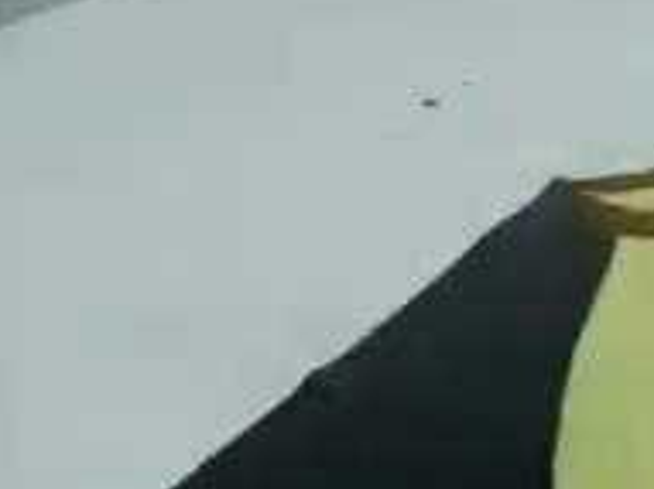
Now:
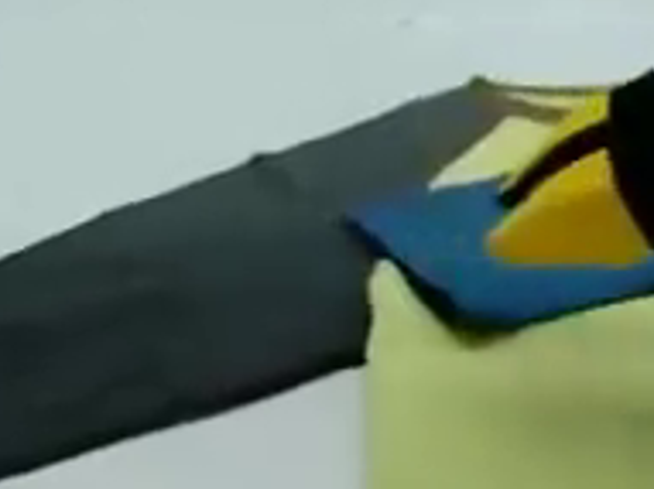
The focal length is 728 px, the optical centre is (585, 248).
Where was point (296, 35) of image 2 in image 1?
[291, 147]
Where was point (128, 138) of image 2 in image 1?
[119, 365]
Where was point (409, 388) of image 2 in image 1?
out of view
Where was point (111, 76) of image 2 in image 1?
[72, 256]
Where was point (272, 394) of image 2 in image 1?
out of view
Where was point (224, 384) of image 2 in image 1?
out of view
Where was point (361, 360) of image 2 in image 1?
out of view
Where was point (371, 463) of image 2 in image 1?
out of view
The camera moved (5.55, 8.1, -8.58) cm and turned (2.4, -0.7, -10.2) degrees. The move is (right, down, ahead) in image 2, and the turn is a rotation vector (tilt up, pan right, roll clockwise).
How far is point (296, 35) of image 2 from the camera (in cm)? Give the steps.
In image 1: (291, 147)
Lens distortion: too large to triangulate
Depth by eye ≈ 46.1 cm
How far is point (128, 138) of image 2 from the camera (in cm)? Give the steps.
In image 1: (119, 365)
Lens distortion: too large to triangulate
Depth by eye ≈ 32.6 cm
